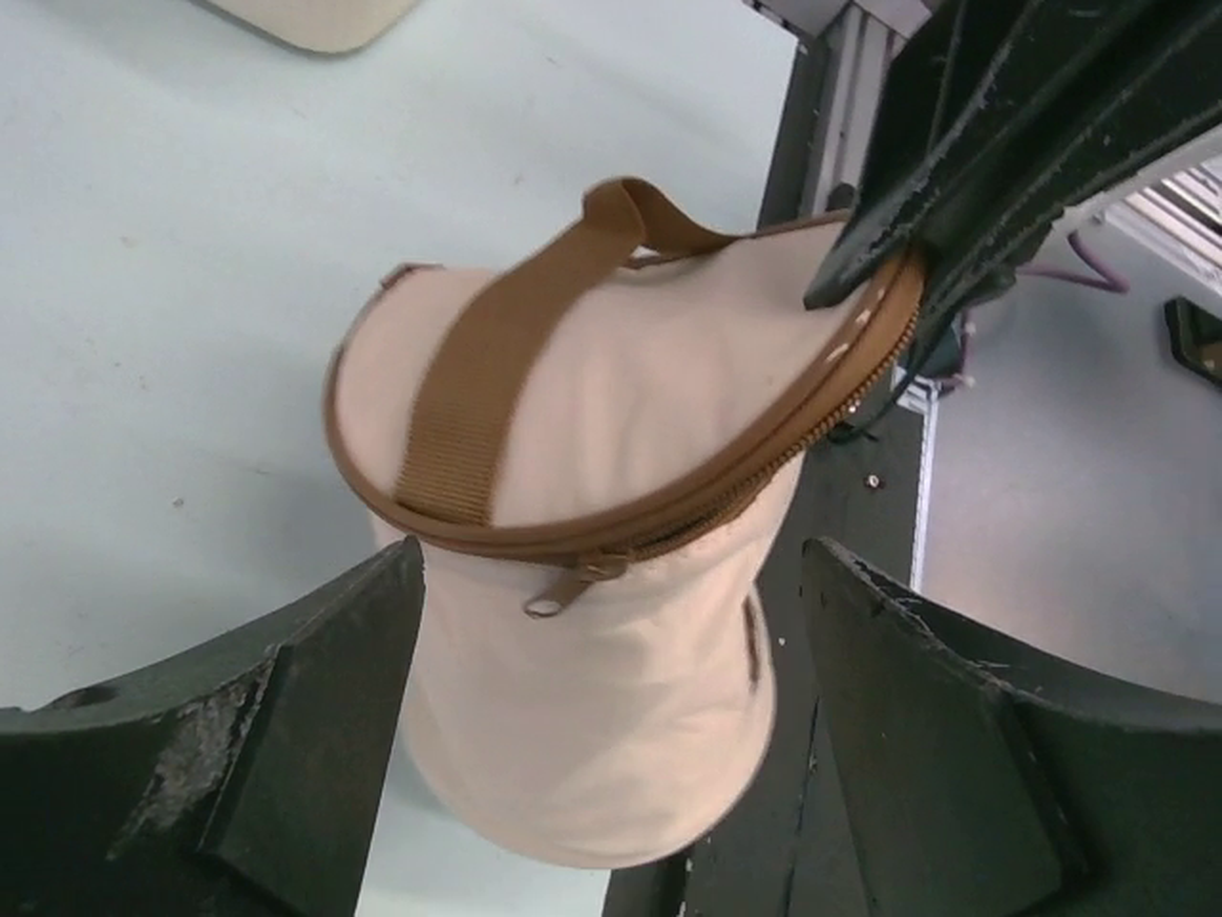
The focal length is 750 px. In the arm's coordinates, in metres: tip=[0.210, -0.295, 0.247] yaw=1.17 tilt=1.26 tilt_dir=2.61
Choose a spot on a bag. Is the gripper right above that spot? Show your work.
Bag: at (587, 421)
Going straight down, the gripper lands at: (593, 562)
Error right in the picture ≈ -0.005 m
Error up in the picture ≈ 0.027 m
Picture right, in the arm's axes = (cos(yaw), sin(yaw)) = (cos(1.17), sin(1.17)) = (0.390, 0.921)
Picture up, in the arm's axes = (-sin(yaw), cos(yaw)) = (-0.921, 0.390)
Move = error right * picture right + error up * picture up = -0.005 * (0.390, 0.921) + 0.027 * (-0.921, 0.390) = (-0.027, 0.006) m
Goal = tip + move = (0.210, -0.295) + (-0.027, 0.006) = (0.183, -0.289) m
Length of the move = sqrt((-0.027)^2 + 0.006^2) = 0.028 m
Lined up (within 0.02 m)? 0.028 >= 0.02, so no
